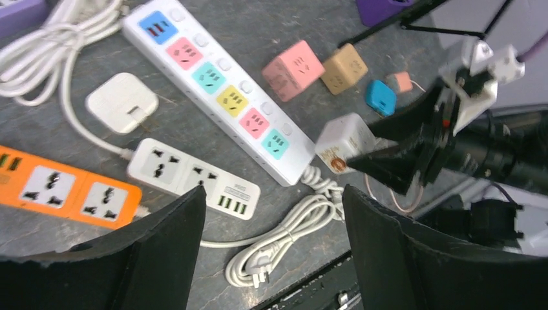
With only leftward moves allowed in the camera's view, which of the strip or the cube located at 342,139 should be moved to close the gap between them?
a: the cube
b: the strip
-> a
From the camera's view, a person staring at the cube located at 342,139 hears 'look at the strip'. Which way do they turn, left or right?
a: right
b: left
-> b
